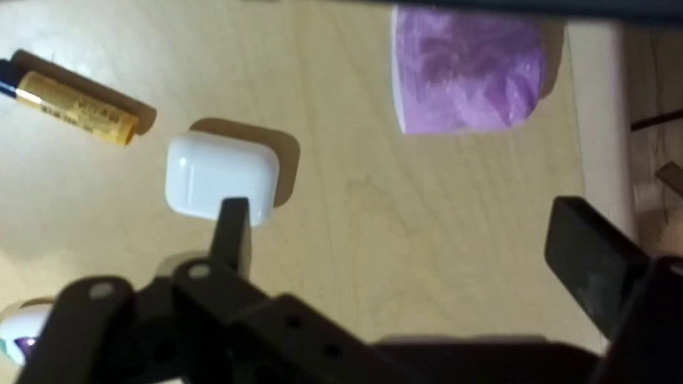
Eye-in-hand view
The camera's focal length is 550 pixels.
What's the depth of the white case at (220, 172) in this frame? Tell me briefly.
25.2 cm from the camera.
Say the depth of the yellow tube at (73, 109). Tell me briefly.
Depth: 24.3 cm.
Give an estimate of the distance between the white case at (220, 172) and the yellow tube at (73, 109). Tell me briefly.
~7.3 cm
